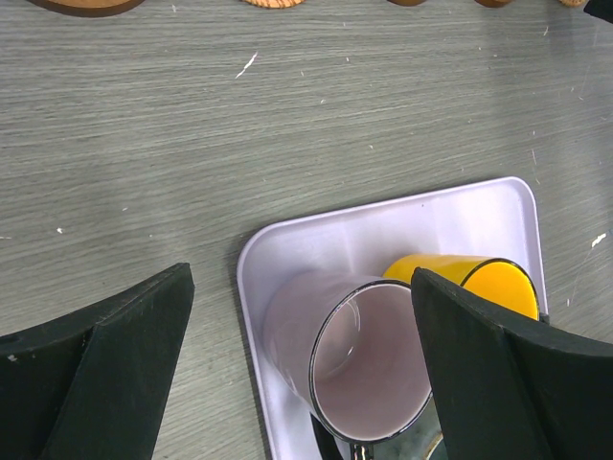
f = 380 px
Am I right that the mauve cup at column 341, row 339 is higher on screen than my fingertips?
No.
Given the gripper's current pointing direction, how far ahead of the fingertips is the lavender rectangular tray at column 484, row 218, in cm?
Approx. 15.6 centimetres.
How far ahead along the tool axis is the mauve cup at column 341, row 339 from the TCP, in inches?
1.3 inches ahead.
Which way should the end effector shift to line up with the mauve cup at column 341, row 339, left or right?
Right, judging by the image.
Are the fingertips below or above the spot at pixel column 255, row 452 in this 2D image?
In the 2D image, the fingertips are above the spot at pixel column 255, row 452.
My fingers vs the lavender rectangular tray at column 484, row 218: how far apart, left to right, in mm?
Just about 171 millimetres right.
